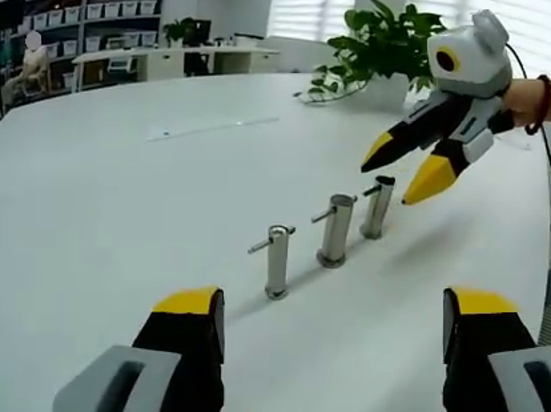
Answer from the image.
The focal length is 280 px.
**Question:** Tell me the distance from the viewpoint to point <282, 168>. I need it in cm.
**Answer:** 39.6 centimetres.

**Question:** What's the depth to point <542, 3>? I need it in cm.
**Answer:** 92.9 centimetres.

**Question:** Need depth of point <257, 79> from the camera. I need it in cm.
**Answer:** 104.1 centimetres.

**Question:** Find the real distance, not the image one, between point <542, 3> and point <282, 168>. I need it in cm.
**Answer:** 246.0 centimetres.

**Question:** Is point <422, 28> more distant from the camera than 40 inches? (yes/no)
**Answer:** No.

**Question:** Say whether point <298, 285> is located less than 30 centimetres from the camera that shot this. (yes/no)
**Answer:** Yes.

